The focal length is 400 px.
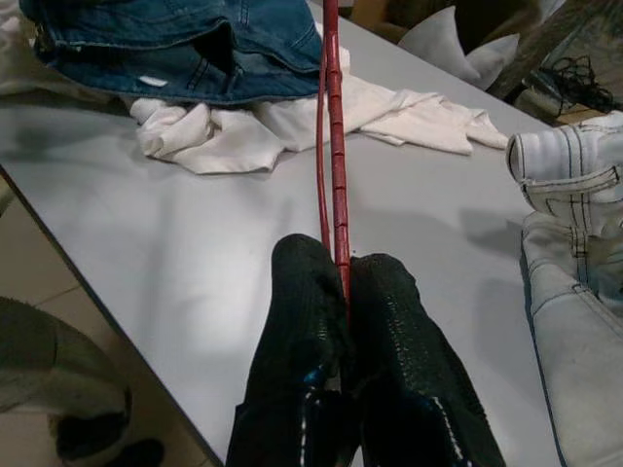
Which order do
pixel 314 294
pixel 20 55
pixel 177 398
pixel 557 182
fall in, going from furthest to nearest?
pixel 20 55 > pixel 557 182 > pixel 177 398 > pixel 314 294

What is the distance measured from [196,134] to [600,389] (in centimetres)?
36.2

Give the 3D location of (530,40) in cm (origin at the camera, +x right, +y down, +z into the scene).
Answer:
(71.7, -60.7, 126.0)

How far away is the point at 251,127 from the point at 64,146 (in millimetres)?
164

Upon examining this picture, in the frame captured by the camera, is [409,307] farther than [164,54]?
No

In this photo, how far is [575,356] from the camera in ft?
0.903

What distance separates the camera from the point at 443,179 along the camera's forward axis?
1.491ft

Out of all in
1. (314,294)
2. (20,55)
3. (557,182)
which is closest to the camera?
(314,294)

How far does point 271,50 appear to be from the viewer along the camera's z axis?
1.488ft

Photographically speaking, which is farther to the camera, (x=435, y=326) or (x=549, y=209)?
(x=549, y=209)

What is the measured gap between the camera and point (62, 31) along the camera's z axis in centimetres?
32.5

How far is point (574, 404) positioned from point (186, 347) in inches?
10.02

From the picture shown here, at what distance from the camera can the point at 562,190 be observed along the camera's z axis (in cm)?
26.4

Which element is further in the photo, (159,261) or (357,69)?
(357,69)

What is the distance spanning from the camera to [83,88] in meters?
0.353

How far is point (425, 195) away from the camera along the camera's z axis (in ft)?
1.383

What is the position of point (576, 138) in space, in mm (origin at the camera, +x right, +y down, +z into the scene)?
(182, -61, 264)

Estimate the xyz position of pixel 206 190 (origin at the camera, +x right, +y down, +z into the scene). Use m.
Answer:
(-0.089, -0.033, 0.343)

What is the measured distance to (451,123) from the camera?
0.553 metres

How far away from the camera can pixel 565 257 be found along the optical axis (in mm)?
367

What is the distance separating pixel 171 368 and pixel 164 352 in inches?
0.43

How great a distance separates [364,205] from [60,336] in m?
0.373

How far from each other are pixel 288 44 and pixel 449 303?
1.174ft
